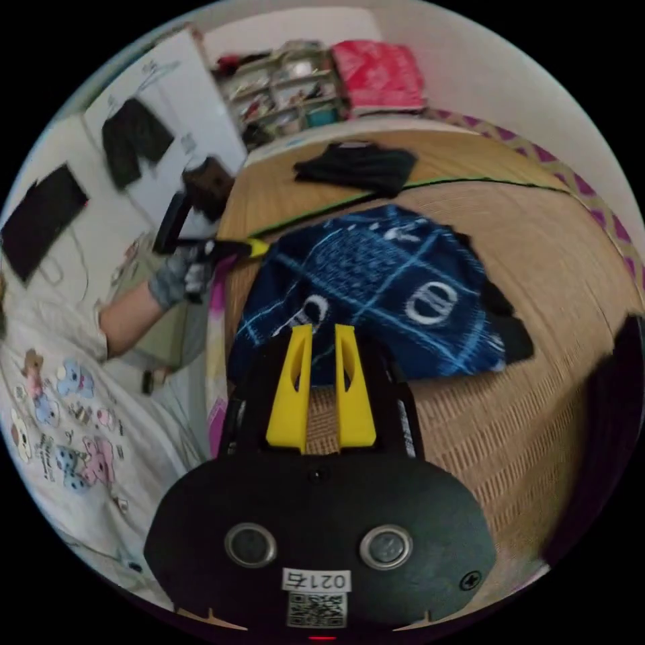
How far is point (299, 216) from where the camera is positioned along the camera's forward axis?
391 mm

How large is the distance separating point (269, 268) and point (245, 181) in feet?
2.390

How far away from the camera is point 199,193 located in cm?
150.4

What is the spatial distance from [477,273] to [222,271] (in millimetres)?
476

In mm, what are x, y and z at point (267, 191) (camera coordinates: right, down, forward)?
(-193, -461, 531)

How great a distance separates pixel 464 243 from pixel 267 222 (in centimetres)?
43.1

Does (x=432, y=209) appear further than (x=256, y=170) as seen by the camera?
No

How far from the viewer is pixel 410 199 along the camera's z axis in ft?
1.142

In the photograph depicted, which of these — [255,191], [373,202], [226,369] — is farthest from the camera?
[255,191]

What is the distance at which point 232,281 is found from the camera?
0.347 meters

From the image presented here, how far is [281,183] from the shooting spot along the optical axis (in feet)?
1.760

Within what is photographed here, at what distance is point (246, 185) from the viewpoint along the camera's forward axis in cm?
63.7

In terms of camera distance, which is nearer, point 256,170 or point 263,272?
point 263,272

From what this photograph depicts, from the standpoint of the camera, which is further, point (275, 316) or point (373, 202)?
point (373, 202)

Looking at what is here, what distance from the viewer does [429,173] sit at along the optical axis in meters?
0.398

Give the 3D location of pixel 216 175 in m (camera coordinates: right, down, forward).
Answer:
(-1.123, -1.576, 1.397)

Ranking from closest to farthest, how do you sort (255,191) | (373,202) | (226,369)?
(226,369)
(373,202)
(255,191)

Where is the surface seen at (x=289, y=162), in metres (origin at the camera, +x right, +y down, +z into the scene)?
(-0.158, -0.747, 0.665)

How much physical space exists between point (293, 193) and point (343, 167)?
0.536 feet

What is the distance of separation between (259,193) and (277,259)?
437 mm

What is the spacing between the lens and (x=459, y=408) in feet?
0.561

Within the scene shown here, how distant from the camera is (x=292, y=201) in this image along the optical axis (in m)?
0.442

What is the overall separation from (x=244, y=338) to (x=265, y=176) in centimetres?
77.0
